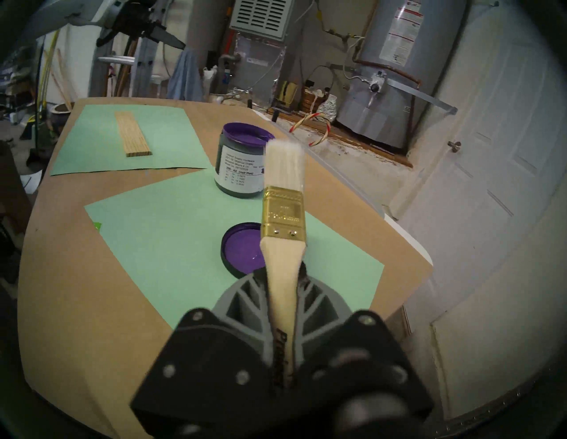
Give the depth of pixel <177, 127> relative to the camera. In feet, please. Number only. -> 1.3
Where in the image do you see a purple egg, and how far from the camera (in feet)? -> No purple egg visible.
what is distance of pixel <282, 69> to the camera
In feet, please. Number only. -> 4.8
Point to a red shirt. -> Not in this picture.
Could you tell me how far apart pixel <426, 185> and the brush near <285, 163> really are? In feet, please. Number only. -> 5.1
